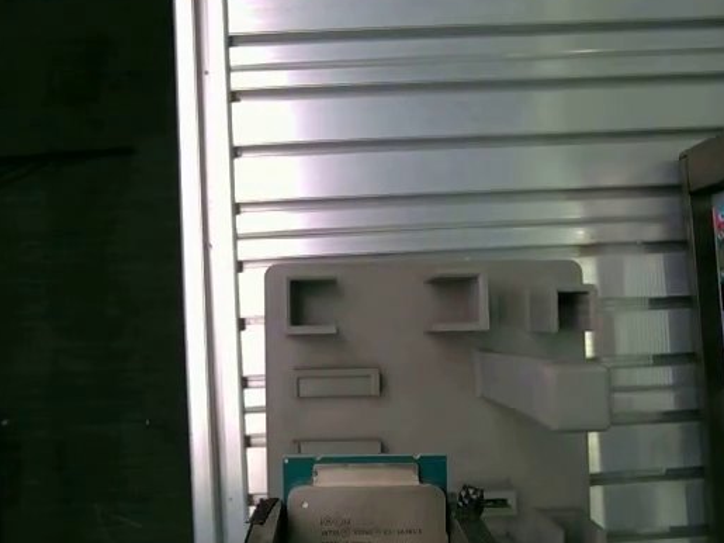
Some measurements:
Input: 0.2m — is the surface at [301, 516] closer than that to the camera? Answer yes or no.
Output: Yes
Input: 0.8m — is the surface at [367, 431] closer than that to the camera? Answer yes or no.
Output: Yes
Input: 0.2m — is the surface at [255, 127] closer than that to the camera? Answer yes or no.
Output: No
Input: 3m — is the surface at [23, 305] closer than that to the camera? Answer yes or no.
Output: Yes
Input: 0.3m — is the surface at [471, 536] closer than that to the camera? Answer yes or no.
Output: Yes
